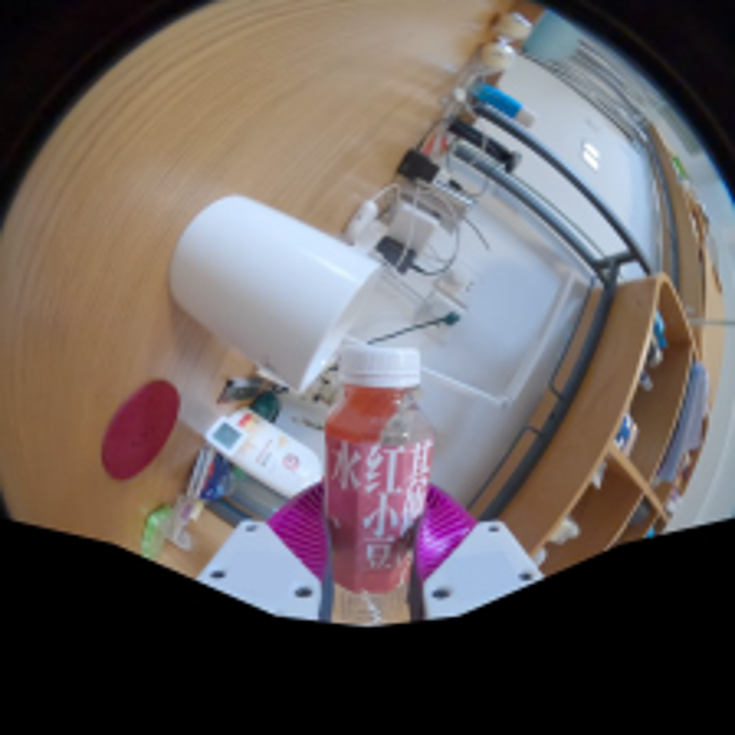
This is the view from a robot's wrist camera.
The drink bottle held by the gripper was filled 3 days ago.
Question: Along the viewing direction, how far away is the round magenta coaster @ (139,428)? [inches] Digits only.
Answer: 5.6

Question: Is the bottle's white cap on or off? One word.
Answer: On

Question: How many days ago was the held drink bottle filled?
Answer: It was filled 3 days ago.

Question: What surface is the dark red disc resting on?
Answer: It's on a light brown wood-grain tabletop.

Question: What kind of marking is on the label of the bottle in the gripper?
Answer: It has large white Chinese characters on it.

